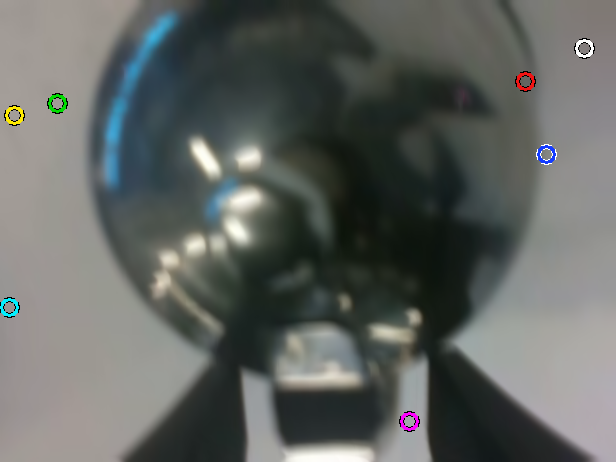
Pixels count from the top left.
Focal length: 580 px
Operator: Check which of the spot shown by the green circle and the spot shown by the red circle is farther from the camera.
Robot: The spot shown by the green circle, by depth.
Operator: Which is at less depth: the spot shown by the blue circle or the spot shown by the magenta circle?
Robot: The spot shown by the blue circle.
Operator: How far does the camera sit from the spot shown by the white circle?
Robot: Roughly 6.6 inches from the viewpoint.
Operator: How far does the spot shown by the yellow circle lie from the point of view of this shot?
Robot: The depth is 8.1 inches.
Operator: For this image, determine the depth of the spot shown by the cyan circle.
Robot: It's 9.3 inches away.
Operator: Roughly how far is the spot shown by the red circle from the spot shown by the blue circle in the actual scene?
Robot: ~0.9 inches
